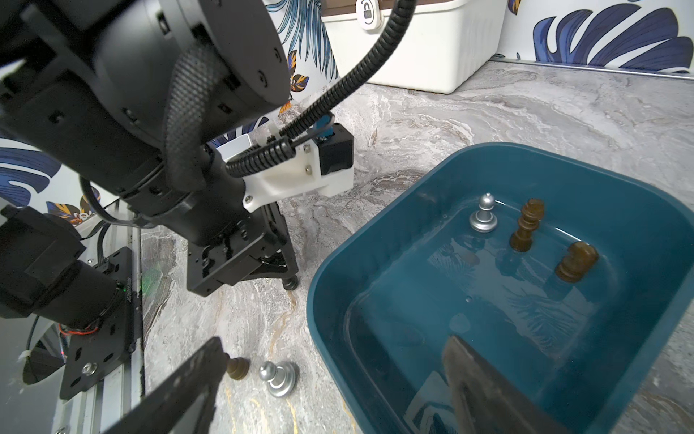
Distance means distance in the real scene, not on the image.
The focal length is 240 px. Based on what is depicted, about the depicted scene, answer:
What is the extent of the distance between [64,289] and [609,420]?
456 mm

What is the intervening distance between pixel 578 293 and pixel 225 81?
27.9cm

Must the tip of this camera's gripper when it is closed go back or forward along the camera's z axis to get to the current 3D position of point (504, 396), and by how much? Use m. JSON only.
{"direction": "back", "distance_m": 0.030}

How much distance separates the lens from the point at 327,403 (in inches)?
7.70

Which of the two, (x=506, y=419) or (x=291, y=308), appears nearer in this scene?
(x=506, y=419)

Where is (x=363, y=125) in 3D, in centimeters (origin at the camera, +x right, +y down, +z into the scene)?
(5.1, -15.0, 45.2)

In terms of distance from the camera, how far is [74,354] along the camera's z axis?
27.9cm

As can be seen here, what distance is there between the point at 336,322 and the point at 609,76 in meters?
0.51

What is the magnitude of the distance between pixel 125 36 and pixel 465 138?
382 mm

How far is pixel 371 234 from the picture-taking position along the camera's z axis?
22.0cm

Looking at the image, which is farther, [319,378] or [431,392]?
[319,378]

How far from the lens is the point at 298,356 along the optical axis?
224mm

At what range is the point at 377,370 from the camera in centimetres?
19.9

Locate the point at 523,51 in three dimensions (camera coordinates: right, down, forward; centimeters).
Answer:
(36.6, -29.2, 47.1)

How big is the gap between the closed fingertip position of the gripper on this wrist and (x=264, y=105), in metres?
0.10

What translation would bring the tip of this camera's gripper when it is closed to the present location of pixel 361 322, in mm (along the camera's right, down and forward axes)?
(22, 44, 129)

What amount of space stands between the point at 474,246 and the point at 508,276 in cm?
3.8

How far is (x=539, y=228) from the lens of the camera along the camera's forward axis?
9.32 inches

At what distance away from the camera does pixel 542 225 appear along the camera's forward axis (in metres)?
0.24

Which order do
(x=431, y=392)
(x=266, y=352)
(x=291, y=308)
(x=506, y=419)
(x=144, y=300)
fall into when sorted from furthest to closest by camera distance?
1. (x=144, y=300)
2. (x=291, y=308)
3. (x=266, y=352)
4. (x=431, y=392)
5. (x=506, y=419)

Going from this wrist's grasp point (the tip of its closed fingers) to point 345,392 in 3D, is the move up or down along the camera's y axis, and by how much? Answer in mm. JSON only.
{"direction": "down", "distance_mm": 46}

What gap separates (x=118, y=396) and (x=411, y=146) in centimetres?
45.1

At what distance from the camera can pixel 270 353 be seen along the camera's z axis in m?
0.23

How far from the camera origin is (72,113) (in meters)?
0.09

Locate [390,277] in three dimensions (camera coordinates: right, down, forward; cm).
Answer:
(5.5, 6.1, 24.6)

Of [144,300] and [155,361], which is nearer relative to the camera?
[155,361]

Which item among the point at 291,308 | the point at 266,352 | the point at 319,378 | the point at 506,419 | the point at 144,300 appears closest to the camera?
the point at 506,419
